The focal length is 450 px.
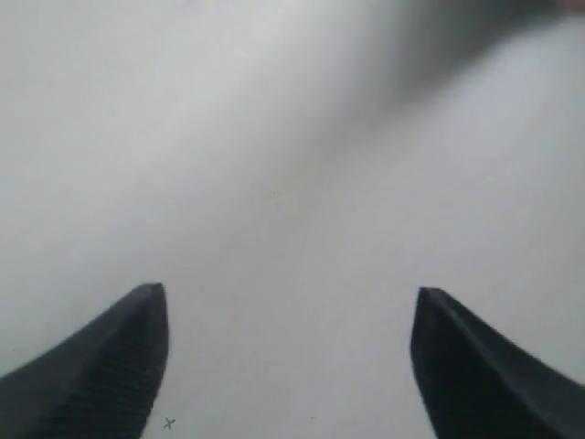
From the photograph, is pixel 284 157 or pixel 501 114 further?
pixel 501 114

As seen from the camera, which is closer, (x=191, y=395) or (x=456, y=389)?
(x=456, y=389)

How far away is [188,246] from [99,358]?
11.05 inches

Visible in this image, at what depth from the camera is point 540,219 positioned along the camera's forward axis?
15.68 inches

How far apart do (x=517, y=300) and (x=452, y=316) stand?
328mm

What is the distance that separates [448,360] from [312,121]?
0.320 m

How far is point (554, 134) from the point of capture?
41.7cm

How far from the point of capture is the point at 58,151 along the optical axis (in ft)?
1.177

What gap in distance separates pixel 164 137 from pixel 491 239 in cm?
28.9

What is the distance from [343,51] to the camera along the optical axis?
40.9 centimetres

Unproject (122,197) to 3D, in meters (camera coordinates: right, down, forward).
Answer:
(-0.133, -0.002, 0.357)

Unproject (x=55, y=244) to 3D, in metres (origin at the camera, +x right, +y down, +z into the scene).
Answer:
(-0.178, 0.034, 0.344)

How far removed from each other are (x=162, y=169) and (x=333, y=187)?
5.59 inches

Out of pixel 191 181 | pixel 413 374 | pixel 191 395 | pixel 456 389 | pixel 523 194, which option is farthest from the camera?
pixel 523 194

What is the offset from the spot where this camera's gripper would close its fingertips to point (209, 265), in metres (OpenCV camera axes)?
(-0.065, 0.020, 0.235)

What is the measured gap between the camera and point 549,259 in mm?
391

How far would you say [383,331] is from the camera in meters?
0.361

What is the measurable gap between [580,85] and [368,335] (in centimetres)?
31.3

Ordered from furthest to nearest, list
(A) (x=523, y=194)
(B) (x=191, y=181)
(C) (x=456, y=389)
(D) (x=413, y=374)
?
(A) (x=523, y=194) > (B) (x=191, y=181) > (D) (x=413, y=374) > (C) (x=456, y=389)

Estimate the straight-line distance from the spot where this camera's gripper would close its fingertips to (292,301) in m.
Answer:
0.243

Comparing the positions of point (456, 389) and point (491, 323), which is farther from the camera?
point (491, 323)

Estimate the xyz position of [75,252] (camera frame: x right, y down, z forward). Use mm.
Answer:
(-164, 41, 345)

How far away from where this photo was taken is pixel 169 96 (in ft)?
1.244

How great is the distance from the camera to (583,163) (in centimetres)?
41.4

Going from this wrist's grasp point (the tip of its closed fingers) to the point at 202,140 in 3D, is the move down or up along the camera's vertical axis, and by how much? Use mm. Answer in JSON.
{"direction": "up", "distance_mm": 81}

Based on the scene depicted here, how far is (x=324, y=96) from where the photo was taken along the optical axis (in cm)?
39.8

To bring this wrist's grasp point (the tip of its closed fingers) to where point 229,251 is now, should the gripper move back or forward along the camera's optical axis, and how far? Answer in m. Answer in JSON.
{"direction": "forward", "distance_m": 0.240}
